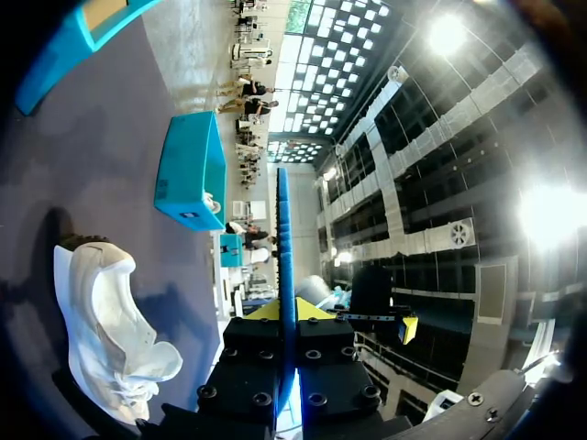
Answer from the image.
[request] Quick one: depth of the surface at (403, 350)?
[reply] 12.2ft
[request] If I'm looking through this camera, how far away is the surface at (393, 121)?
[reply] 14.0ft
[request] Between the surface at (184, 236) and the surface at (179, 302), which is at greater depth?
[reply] The surface at (184, 236)
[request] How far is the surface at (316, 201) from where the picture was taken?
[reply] 24.3ft
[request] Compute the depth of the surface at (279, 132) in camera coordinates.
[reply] 23.9ft
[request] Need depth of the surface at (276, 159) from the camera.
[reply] 23.9ft
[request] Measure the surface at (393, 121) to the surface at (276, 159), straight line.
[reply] 14.9ft
